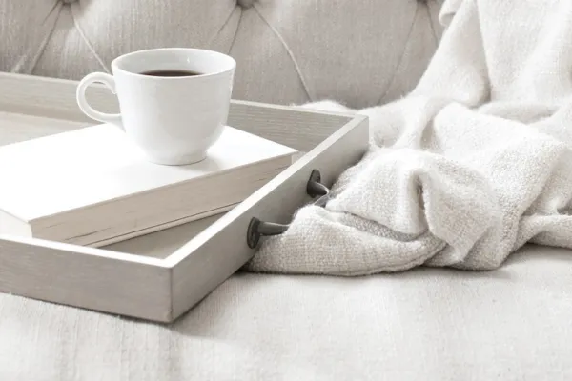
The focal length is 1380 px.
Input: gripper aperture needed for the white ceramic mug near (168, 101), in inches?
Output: 3.4
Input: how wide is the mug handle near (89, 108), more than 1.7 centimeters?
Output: yep
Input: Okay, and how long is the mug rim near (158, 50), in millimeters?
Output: 92
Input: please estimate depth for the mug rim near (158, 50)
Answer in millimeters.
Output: 1056
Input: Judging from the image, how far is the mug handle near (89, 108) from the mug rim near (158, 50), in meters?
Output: 0.069
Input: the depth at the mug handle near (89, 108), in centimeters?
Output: 105.2
